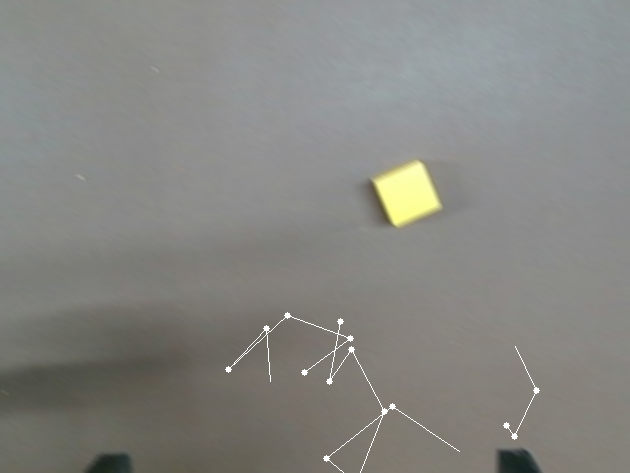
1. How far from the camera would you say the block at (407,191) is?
~61.1 centimeters
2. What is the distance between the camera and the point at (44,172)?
~66.8 centimeters
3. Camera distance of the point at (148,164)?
~66.0 centimeters
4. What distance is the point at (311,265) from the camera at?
~66.8 centimeters
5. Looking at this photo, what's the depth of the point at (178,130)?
~65.3 centimeters
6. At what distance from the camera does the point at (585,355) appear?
~66.5 centimeters
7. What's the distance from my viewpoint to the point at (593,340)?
~66.3 centimeters
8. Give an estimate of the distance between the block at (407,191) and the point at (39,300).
~41.4 centimeters
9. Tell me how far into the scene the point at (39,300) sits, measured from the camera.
~69.0 centimeters
